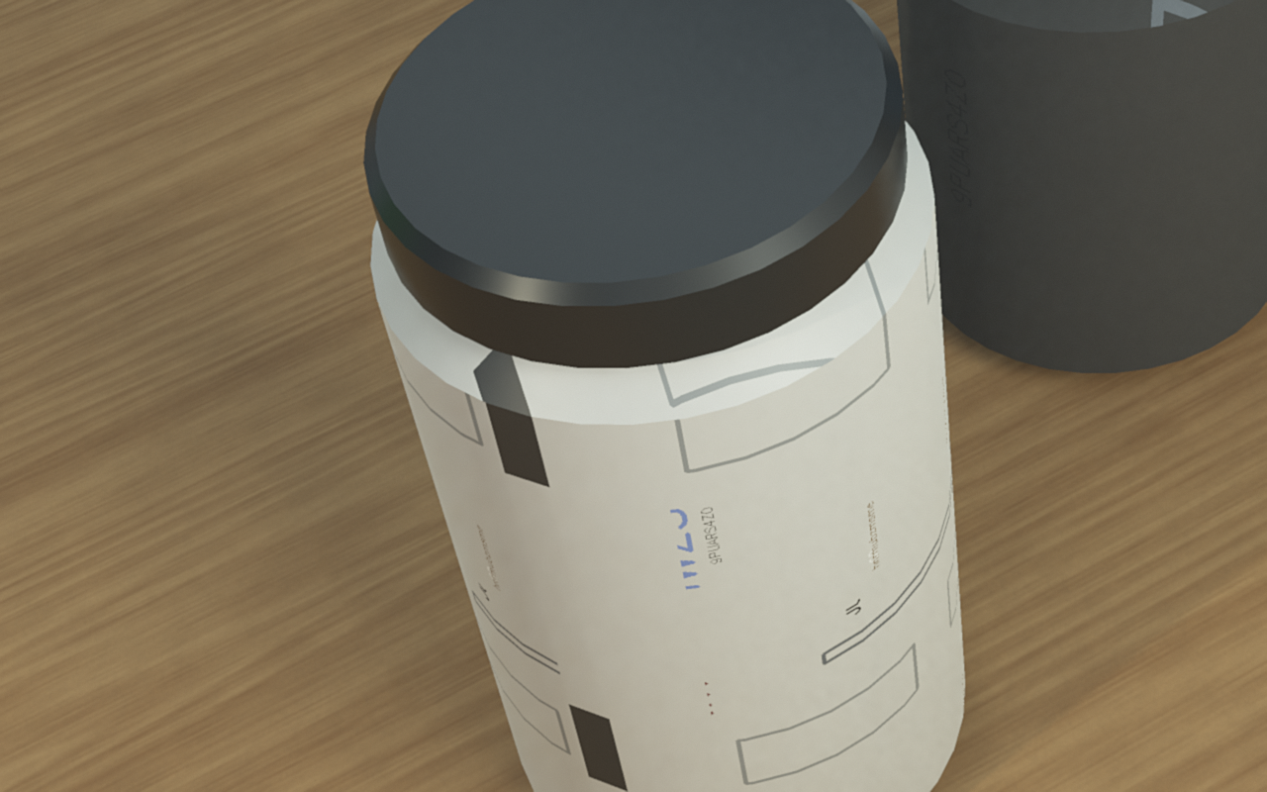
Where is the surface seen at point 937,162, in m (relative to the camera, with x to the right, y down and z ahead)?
(0.055, -0.042, 0.422)

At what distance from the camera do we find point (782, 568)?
0.317 metres

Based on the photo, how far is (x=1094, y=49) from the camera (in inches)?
14.99

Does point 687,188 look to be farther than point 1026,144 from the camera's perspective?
No

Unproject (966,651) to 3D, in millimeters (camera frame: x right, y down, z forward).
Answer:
(58, 45, 405)

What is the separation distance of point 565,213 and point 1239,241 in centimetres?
17.6

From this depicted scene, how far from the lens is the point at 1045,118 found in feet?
1.293

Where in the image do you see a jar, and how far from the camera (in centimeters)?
(681, 386), 29.1 centimeters

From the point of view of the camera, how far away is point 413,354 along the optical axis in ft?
1.003

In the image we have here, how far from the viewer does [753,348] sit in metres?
0.292

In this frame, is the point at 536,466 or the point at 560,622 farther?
the point at 560,622

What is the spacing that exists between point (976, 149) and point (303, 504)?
0.479ft

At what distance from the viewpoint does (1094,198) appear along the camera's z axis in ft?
1.328

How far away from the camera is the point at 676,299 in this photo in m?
0.281

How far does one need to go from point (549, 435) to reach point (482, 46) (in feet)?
0.186

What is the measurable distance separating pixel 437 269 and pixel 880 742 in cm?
11.5

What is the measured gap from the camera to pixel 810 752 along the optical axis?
1.144 ft
